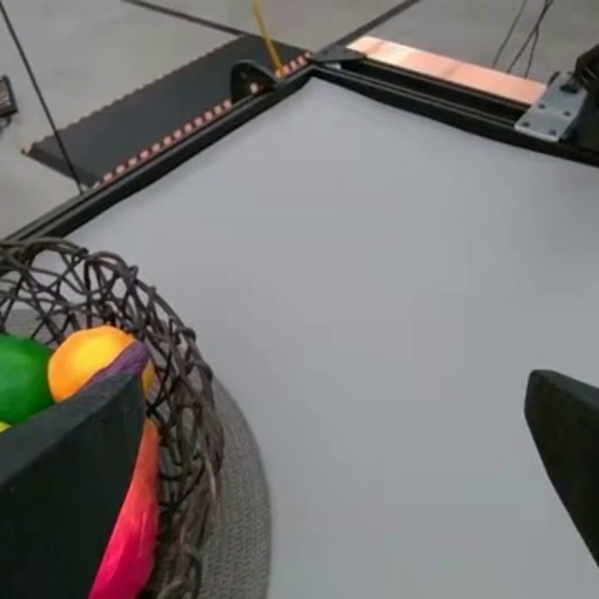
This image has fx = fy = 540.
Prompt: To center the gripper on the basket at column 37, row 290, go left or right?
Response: left

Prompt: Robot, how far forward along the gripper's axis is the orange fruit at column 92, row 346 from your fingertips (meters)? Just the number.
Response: 0.172

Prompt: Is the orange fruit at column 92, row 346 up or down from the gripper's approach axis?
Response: down

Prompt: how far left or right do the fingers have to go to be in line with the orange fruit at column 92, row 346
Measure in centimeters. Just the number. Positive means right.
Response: -11.5

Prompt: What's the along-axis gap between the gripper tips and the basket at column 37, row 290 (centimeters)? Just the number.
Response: 24.1

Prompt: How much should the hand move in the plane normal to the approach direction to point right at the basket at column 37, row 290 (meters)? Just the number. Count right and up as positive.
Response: [-0.174, -0.057]

